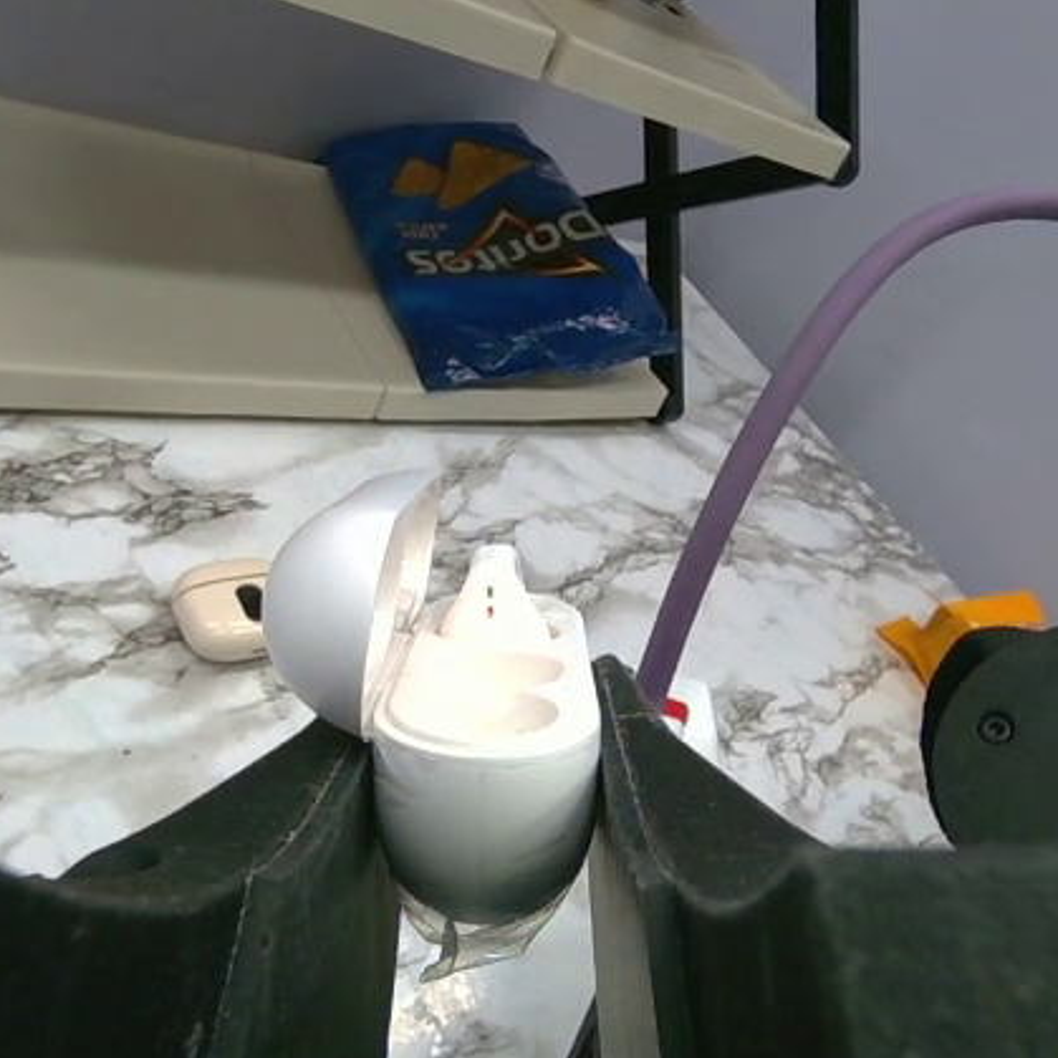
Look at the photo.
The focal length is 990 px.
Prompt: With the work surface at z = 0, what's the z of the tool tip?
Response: 23.4 centimeters

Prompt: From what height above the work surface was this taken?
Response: 33.8 centimeters

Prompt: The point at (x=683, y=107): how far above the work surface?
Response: 22.2 centimeters

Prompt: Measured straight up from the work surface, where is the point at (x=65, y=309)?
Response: 2.6 centimeters

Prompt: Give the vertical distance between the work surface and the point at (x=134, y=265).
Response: 2.5 centimeters

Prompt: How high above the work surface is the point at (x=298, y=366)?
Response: 2.5 centimeters

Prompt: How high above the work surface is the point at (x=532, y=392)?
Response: 3.1 centimeters

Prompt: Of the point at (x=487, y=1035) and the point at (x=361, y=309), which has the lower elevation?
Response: The point at (x=487, y=1035)

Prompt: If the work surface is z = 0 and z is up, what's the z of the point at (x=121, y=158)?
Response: 2.5 centimeters

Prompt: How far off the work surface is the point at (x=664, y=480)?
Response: 0.0 centimeters

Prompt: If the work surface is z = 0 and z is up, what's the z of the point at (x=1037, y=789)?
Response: 25.0 centimeters

